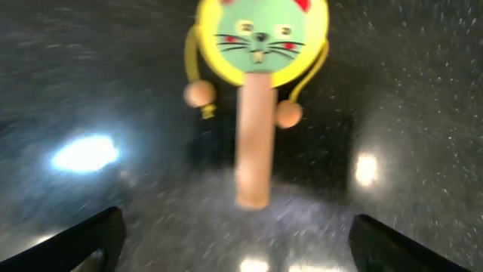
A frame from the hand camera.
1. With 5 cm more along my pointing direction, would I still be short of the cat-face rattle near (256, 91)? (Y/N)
N
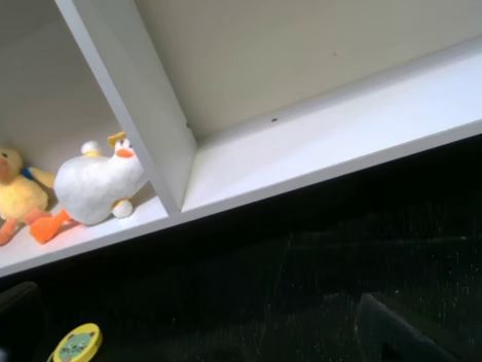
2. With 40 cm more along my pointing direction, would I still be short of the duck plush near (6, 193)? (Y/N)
N
